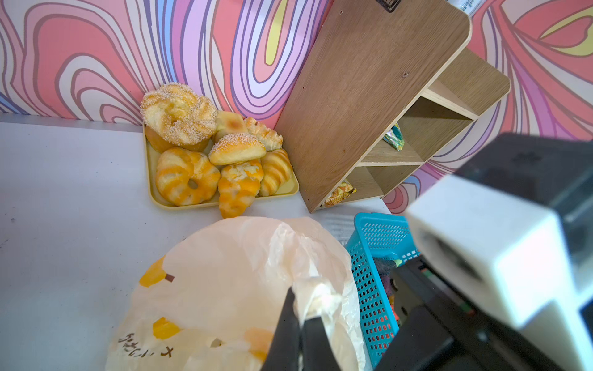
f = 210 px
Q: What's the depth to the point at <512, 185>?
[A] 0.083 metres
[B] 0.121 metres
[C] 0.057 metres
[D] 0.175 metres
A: [C] 0.057 metres
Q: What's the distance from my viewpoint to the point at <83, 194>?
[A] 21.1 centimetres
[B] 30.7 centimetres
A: [B] 30.7 centimetres
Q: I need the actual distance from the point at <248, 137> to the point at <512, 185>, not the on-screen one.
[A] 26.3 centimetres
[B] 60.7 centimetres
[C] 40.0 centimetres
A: [C] 40.0 centimetres
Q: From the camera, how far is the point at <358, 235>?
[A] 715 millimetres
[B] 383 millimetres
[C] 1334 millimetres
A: [B] 383 millimetres
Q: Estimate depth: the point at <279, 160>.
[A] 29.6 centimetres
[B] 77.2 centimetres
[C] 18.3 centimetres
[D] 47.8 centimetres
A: [D] 47.8 centimetres
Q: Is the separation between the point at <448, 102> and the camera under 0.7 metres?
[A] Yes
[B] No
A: [A] Yes
